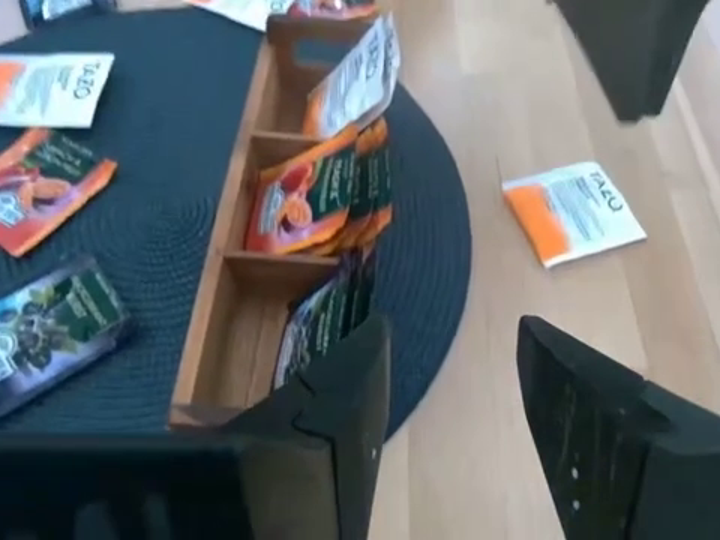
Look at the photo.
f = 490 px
(1) If this shot were printed on clear film and looked at from the front, would the red Ahmad Tea sachet located at (x=15, y=200) appear on the right or left of the orange tea sachet located at (x=303, y=197)?
Solution: left
(2) From the camera's view, a person staring at the orange tea sachet located at (x=303, y=197) hears 'look at the red Ahmad Tea sachet located at (x=15, y=200)'. Which way do they turn, left or right?
Solution: left
